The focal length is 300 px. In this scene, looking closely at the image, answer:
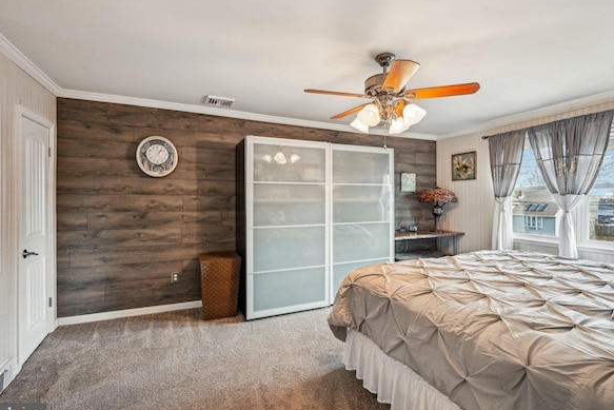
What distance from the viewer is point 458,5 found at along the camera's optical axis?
1713 mm

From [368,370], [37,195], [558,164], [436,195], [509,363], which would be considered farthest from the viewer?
[436,195]

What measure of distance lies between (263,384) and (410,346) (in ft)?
3.92

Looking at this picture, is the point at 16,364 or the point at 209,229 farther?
the point at 209,229

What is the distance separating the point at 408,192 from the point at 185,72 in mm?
3781

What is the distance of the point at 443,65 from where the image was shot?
2469mm

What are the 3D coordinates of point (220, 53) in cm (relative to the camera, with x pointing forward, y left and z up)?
(233, 66, 117)

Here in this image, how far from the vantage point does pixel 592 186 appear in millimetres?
3195

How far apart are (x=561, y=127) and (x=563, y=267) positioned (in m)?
1.95

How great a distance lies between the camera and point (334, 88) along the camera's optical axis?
2.98m

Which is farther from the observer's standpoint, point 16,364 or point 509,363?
point 16,364

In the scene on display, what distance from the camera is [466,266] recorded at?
2.43m

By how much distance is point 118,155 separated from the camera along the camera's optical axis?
339 cm

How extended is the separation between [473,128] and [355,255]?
104 inches

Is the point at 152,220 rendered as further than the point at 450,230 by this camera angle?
No

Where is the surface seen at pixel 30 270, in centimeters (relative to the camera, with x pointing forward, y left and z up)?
(268, 242, -57)

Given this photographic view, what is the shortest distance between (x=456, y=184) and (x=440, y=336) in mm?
3906

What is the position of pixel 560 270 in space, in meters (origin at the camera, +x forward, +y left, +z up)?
(2.26, -1.91, -0.49)

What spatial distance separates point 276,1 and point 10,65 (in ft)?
7.10

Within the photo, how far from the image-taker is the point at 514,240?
13.4ft

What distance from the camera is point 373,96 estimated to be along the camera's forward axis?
237cm

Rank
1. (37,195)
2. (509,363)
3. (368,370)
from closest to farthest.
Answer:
(509,363), (368,370), (37,195)

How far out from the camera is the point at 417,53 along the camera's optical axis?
226 cm
